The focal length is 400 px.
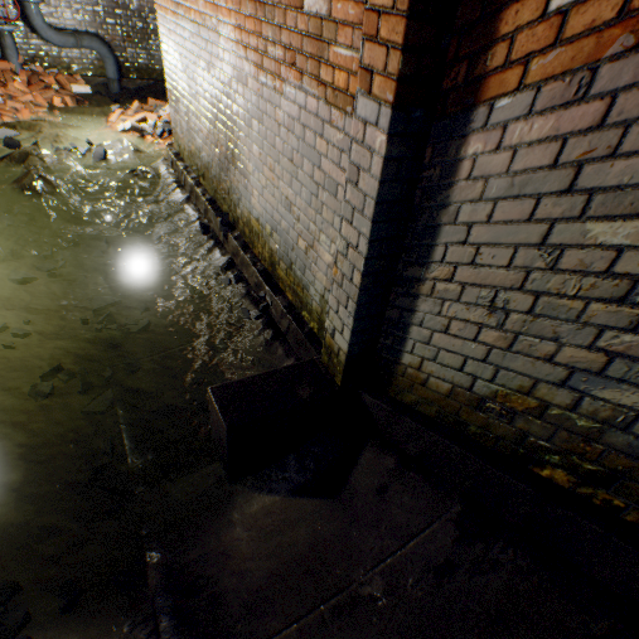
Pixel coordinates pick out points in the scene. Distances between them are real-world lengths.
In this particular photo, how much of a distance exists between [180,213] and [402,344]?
13.2 feet

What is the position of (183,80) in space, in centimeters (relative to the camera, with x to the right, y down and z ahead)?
(-156, -277, 498)

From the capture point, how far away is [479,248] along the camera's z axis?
1.60 meters

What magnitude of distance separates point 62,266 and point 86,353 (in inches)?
60.5

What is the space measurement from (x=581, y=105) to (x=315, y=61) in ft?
5.36

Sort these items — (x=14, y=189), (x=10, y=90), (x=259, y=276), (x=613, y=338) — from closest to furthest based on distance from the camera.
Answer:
1. (x=613, y=338)
2. (x=259, y=276)
3. (x=14, y=189)
4. (x=10, y=90)

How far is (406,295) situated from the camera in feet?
6.79

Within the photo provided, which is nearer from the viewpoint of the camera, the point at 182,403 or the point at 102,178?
the point at 182,403

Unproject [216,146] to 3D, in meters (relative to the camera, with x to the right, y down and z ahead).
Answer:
(-1.07, -1.80, 4.42)

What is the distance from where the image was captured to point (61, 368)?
3.52 meters

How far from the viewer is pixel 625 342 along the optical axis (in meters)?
1.17

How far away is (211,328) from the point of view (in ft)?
12.4

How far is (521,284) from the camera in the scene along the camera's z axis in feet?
4.77

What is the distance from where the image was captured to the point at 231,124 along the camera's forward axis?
3.86 metres

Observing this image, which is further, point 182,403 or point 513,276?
point 182,403

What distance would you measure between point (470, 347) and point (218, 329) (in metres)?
2.55

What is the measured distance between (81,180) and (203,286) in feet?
10.3

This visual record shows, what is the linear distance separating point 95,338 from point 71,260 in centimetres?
151

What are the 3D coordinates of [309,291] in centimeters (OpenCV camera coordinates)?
(-7, -21, 313)

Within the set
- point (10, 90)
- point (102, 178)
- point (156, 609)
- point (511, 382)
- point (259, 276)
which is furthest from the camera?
point (10, 90)

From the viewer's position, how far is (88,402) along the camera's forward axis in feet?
10.9

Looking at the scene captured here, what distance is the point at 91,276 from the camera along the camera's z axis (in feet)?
14.7

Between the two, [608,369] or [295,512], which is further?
[295,512]
